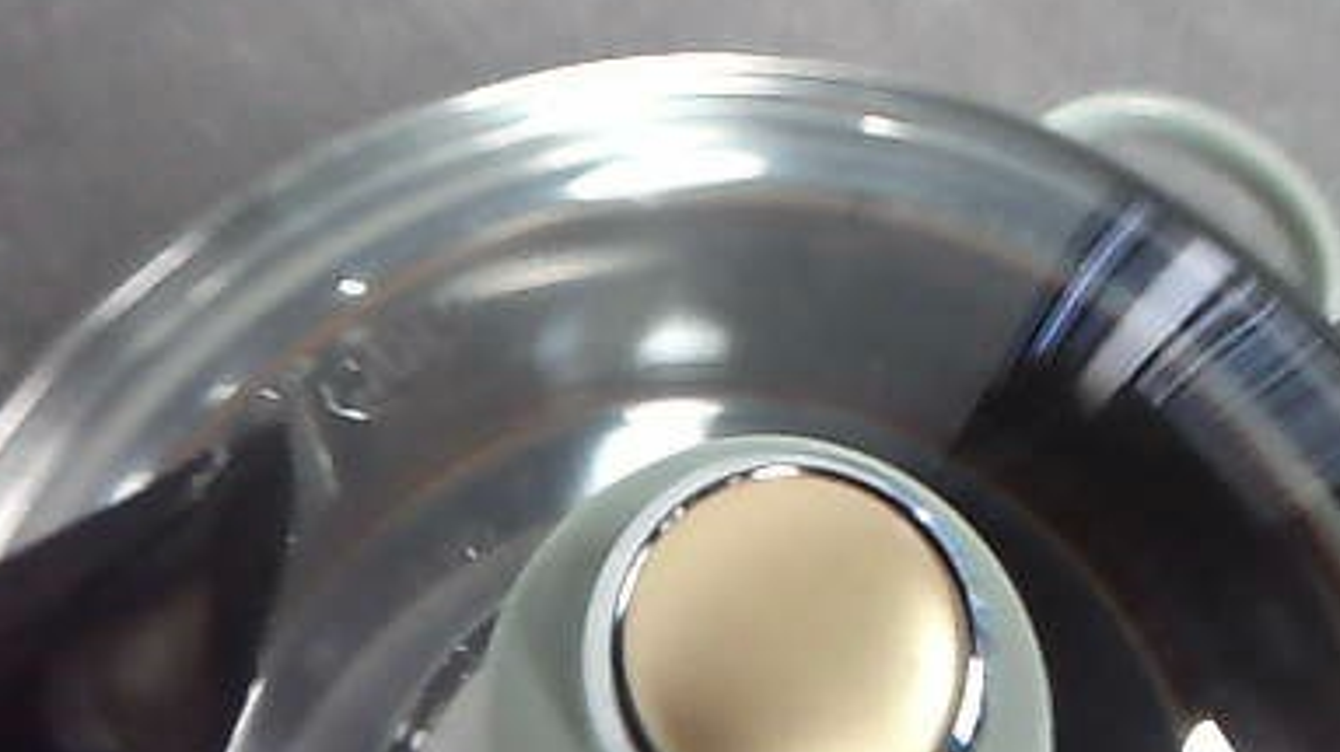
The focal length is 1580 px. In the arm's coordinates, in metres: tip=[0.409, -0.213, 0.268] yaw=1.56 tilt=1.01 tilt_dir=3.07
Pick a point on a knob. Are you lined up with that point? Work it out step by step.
Knob: pixel (781, 652)
Going straight down, the gripper lands at: (791, 692)
Offset right in the image ~ -0.001 m
Offset up in the image ~ 0.004 m
Image right, in the arm's axes = (cos(yaw), sin(yaw)) = (cos(1.56), sin(1.56)) = (0.011, 1.000)
Image up, in the arm's axes = (-sin(yaw), cos(yaw)) = (-1.000, 0.011)
Move = offset right * image right + offset up * image up = -0.001 * (0.011, 1.000) + 0.004 * (-1.000, 0.011) = (-0.004, -0.001) m
Target = tip + move = (0.409, -0.213) + (-0.004, -0.001) = (0.405, -0.214) m
Length of the move = sqrt((-0.004)**2 + (-0.001)**2) = 0.004 m
Lined up (within 0.02 m)? 0.004 < 0.02, so yes
